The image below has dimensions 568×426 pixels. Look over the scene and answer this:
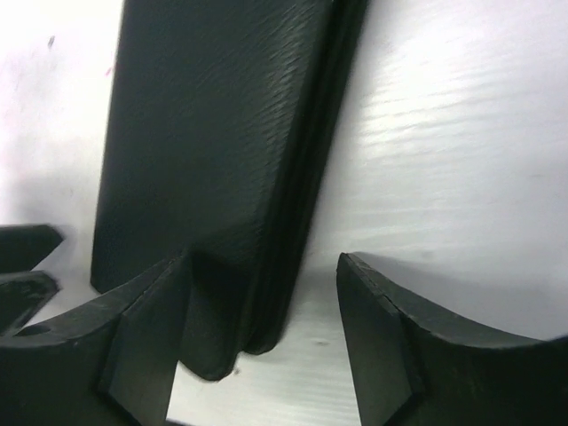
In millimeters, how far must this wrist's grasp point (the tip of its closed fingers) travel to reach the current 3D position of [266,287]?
13

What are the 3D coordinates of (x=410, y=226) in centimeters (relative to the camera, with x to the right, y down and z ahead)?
(4.5, 0.5, 14.0)

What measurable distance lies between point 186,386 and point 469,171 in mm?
172

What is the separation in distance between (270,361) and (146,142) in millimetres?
113

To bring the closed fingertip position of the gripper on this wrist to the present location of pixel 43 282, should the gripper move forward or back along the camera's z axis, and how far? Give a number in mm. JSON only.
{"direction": "forward", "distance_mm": 21}

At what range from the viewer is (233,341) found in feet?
0.509

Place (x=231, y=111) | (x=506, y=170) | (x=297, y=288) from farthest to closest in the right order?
(x=297, y=288), (x=231, y=111), (x=506, y=170)

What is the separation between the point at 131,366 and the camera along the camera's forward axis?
3.31 inches

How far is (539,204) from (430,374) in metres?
0.083

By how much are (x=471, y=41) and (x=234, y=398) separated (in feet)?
0.594

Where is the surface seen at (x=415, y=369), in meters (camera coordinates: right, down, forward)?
(0.025, 0.029, 0.073)

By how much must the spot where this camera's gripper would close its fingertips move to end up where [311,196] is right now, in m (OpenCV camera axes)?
(0.019, -0.024, -0.001)

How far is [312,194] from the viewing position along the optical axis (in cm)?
14.9

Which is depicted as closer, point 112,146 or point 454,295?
point 454,295

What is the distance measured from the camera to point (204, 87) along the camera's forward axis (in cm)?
14.9

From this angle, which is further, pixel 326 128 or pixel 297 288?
pixel 297 288

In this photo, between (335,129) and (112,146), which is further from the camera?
(112,146)

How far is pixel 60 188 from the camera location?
0.769 ft

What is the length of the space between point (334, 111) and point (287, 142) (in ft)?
0.072

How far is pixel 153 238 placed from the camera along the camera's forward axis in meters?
0.169

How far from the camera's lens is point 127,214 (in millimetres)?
178

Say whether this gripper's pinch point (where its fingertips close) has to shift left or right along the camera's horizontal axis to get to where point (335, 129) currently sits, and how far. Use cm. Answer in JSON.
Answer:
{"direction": "right", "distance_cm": 2.8}

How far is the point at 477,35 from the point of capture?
0.404 feet

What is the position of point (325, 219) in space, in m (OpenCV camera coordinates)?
(0.016, 0.003, 0.155)

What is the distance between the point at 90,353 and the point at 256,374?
0.129 m

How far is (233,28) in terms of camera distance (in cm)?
14.0

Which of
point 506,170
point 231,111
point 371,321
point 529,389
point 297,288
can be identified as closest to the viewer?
point 529,389
